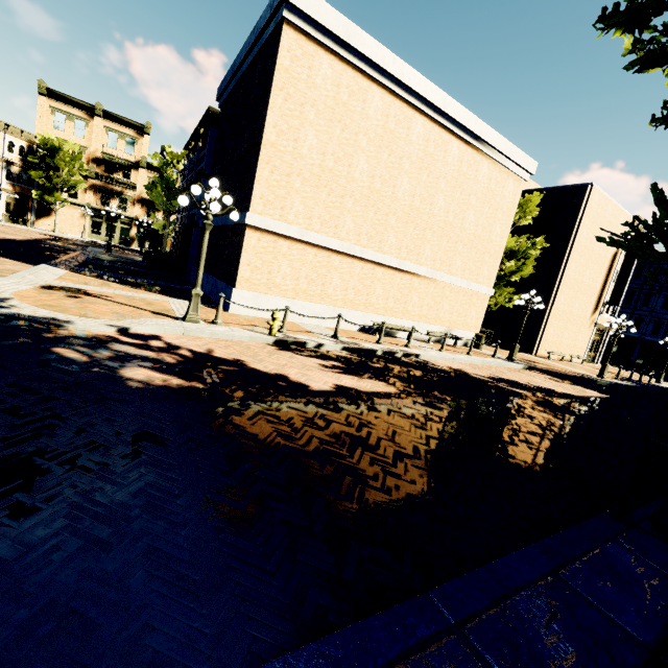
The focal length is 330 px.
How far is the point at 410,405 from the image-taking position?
671 cm

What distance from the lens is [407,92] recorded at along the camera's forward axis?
1316 centimetres

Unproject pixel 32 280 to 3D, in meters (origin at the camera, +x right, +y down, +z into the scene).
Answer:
(-8.54, -1.52, 9.47)

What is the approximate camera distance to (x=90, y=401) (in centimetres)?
404

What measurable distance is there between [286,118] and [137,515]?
12.3 metres

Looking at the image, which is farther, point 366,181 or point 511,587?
point 366,181

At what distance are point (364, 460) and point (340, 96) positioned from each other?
12.8 m

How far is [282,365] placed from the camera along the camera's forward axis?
7.36m

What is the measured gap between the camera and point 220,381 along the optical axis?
5.63m

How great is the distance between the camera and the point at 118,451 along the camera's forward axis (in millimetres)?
3244

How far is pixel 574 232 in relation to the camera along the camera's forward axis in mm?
22359

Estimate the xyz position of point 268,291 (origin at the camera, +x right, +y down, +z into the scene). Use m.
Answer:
(-2.43, -1.58, 12.46)

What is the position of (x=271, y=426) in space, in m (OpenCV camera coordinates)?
(-0.83, 1.24, 4.48)

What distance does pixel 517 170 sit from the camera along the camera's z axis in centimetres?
1750

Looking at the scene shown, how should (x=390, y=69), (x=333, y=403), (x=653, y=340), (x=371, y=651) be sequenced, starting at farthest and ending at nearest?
1. (x=653, y=340)
2. (x=390, y=69)
3. (x=333, y=403)
4. (x=371, y=651)

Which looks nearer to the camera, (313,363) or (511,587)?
(511,587)

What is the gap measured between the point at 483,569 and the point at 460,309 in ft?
55.4

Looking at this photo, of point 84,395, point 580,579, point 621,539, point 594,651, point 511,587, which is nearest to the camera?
point 594,651

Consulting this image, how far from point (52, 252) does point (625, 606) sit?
25472mm

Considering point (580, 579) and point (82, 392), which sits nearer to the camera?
point (580, 579)

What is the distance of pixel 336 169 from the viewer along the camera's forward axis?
1259 centimetres

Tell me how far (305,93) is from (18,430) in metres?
12.4

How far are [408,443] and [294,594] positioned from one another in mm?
3047
